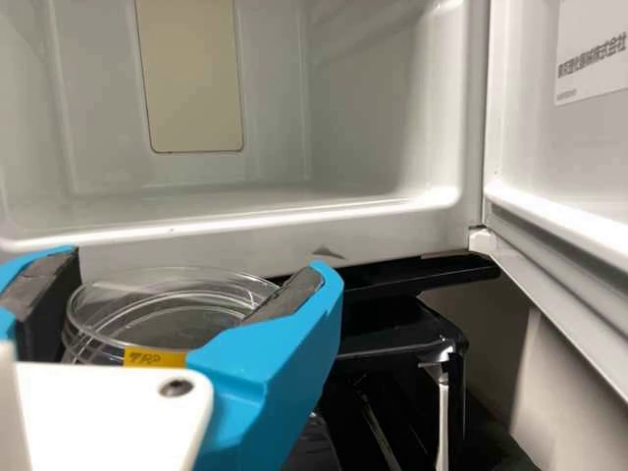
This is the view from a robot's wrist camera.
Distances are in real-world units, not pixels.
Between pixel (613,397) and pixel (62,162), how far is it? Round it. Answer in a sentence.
Measured point to point, pixel (62,162) and pixel (613,397) are 49 cm apart.
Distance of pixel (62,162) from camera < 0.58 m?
Yes.
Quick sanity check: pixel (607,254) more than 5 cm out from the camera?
Yes.
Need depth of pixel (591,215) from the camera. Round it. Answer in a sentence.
From where the picture was taken, pixel (591,215) is about 14 cm away.
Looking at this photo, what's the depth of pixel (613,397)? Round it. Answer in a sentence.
Measured from the camera, pixel (613,397) is 25 cm away.
